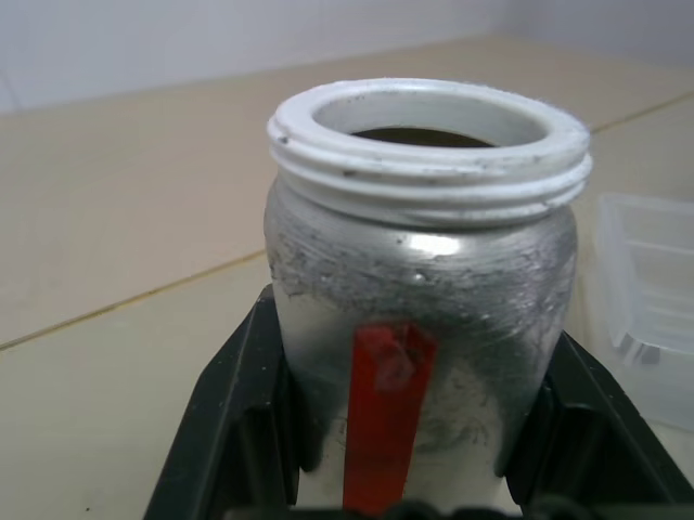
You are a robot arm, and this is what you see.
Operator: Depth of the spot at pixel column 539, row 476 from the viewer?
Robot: 6.7 centimetres
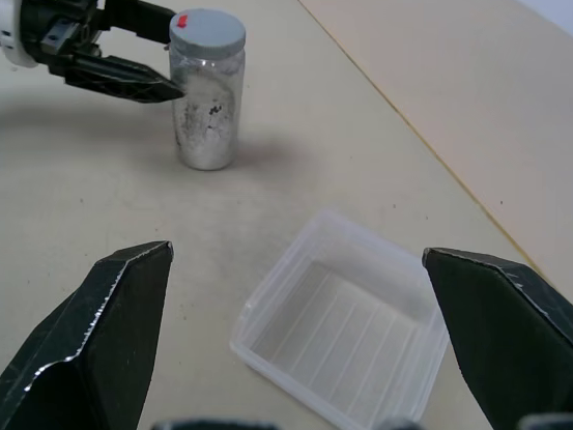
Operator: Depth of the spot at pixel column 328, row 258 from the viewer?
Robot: 30.2 centimetres
